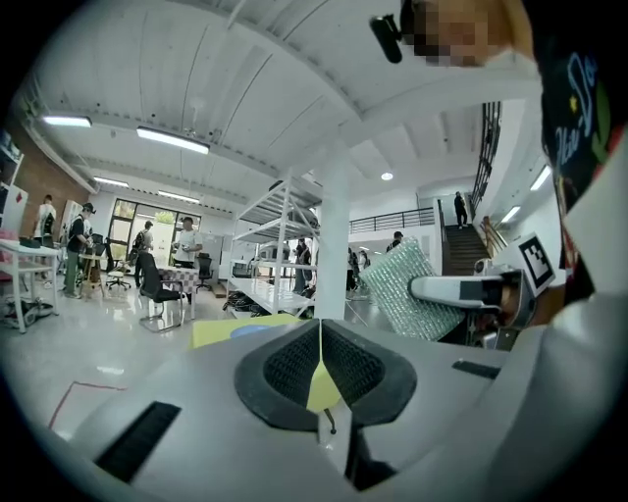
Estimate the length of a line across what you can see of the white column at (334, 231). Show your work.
Actual size ≈ 31.7 cm
Endpoints: (320, 230), (348, 232)
Apparent size = √((348 − 320)² + (232 − 230)²) = 28 px
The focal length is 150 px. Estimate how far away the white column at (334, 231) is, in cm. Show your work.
Distance = focal length × actual size / apparent size = 150 × 31.7 / 28 = 169.8 cm
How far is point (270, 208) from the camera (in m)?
2.288
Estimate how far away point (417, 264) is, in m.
0.145
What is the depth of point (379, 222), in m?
7.454
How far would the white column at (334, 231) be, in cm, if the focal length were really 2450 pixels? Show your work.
Distance = focal length × actual size / apparent size = 2450 × 31.7 / 28 = 2773.8 cm
